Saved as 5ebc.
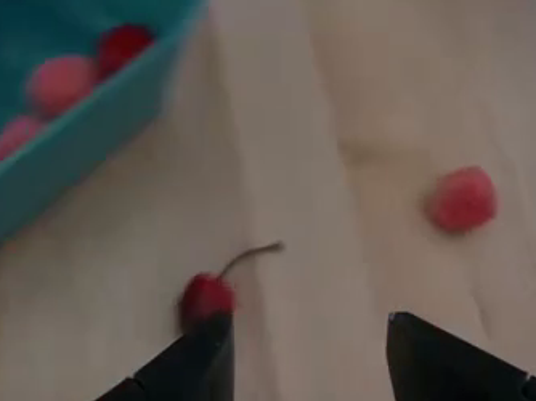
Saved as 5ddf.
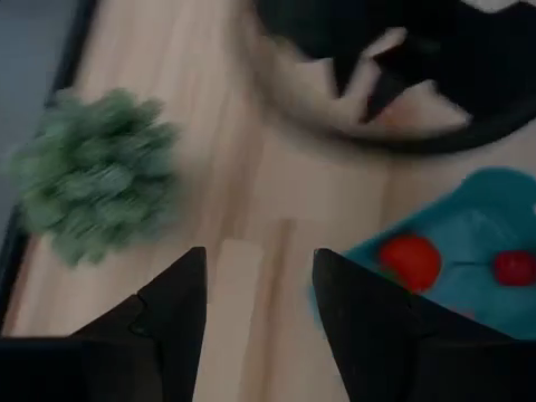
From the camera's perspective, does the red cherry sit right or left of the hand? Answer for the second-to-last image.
left
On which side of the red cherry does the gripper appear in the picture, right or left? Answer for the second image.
left
